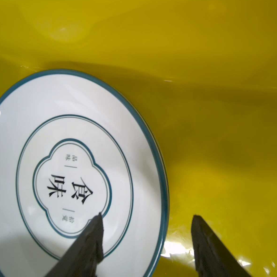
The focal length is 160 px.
Q: Need to know: does aligning with the printed plate near (70, 169) require a leftward move of the jaws?
A: yes
Q: Along the approach direction, how far must the gripper still advance to reach the printed plate near (70, 169)? A rough figure will do.
A: approximately 0.06 m
